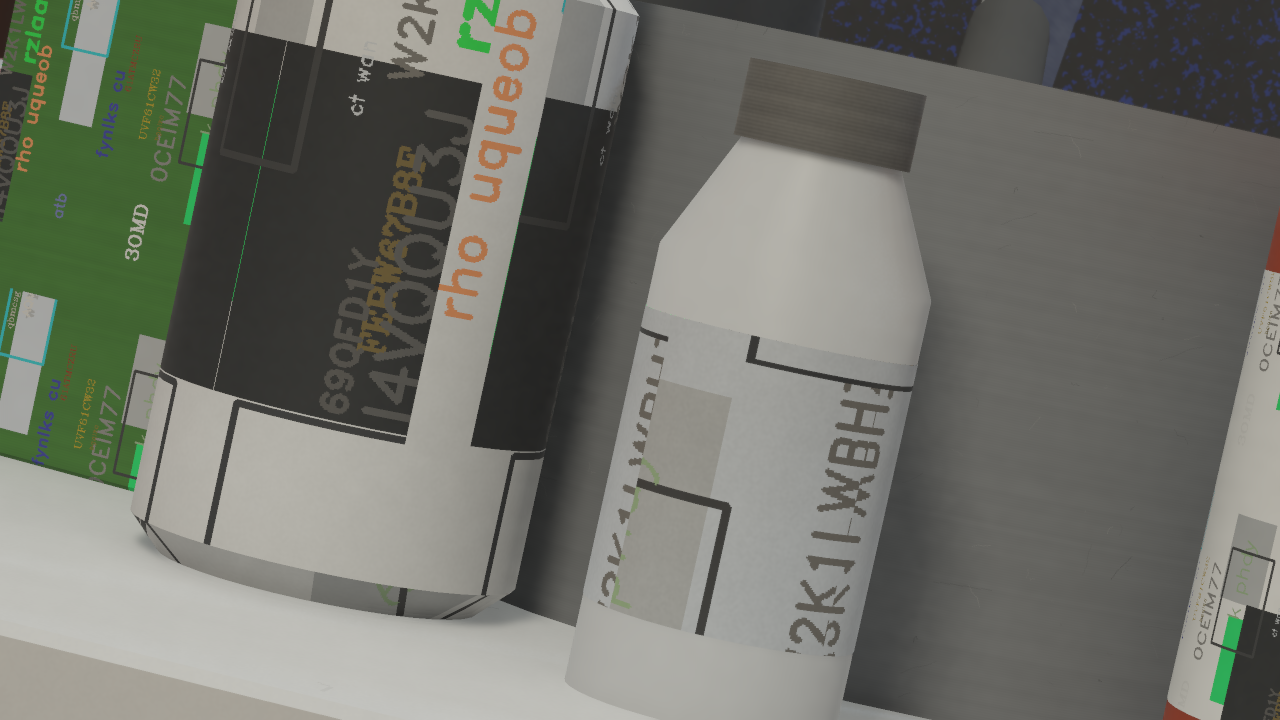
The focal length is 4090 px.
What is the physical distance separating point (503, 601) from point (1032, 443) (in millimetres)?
107

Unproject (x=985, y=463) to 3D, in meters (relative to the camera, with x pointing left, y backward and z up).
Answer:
(-0.062, -0.730, -0.018)

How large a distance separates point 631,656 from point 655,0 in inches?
14.83

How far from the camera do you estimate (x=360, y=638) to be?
682 millimetres

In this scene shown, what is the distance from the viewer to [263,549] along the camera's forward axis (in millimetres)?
707

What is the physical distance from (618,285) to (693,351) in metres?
0.090

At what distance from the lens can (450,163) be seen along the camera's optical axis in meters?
0.703

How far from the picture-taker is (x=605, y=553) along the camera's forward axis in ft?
2.215

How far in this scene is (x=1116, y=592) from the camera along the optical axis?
0.738 metres

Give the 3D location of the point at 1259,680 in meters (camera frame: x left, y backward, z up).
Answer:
(-0.104, -0.686, -0.054)

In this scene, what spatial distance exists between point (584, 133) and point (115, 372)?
5.51 inches

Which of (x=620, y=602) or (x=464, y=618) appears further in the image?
(x=464, y=618)

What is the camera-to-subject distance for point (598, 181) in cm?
73.0

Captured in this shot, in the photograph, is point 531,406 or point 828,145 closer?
point 828,145

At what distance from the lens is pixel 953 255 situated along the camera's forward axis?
727 millimetres

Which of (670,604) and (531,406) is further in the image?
(531,406)

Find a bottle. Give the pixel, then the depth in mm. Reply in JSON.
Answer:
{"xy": [762, 415], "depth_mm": 660}

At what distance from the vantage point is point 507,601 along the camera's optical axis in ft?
2.516
